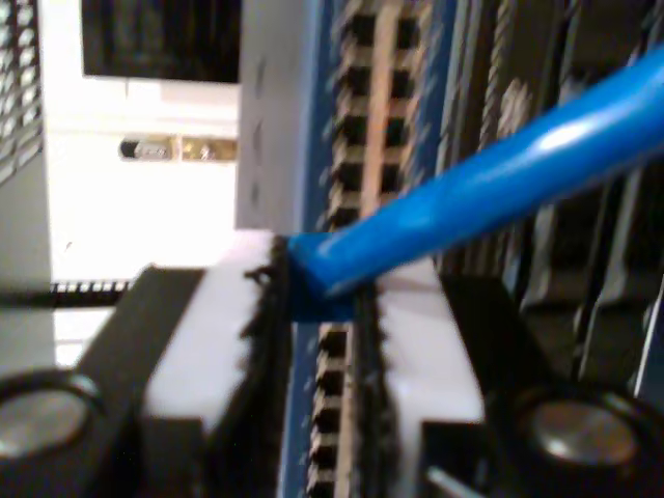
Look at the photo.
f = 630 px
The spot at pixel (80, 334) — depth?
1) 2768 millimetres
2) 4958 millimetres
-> 1
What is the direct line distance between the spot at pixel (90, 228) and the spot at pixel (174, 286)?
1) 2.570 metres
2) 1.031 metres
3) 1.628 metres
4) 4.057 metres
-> 1
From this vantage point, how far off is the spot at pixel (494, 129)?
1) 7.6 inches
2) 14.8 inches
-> 1
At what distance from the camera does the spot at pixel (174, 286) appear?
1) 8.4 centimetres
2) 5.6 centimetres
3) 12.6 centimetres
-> 1
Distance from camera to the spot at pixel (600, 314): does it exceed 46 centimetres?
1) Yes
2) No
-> 2
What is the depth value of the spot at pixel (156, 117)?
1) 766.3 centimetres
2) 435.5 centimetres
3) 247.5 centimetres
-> 3
